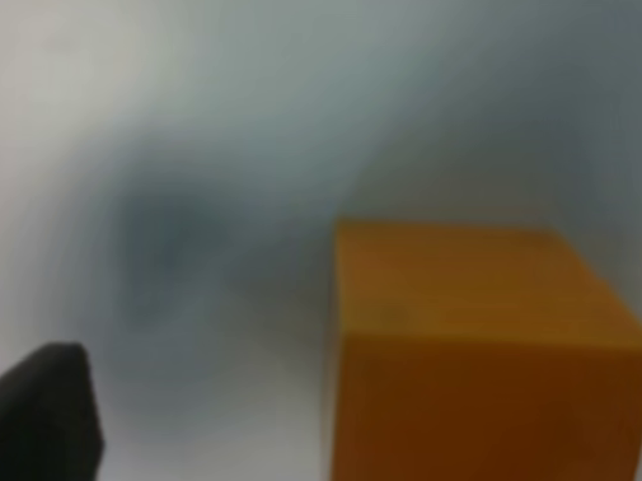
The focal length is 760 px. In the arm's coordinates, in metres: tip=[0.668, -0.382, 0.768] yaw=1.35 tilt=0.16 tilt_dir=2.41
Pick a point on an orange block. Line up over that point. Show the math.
Orange block: at (484, 354)
Spot straight below the gripper: (384, 377)
Gap right in the picture ~ 0.009 m
Gap up in the picture ~ 0.017 m
Picture right, in the arm's axes = (cos(yaw), sin(yaw)) = (cos(1.35), sin(1.35)) = (0.219, 0.976)
Picture up, in the arm's axes = (-sin(yaw), cos(yaw)) = (-0.976, 0.219)
Move = gap right * picture right + gap up * picture up = 0.009 * (0.219, 0.976) + 0.017 * (-0.976, 0.219) = (-0.015, 0.013) m
Goal = tip + move = (0.668, -0.382) + (-0.015, 0.013) = (0.653, -0.369) m
Distance to move = sqrt((-0.015)**2 + 0.013**2) = 0.01985 m
Lined up already (within 0.02 m)? 0.01985 < 0.02, so yes
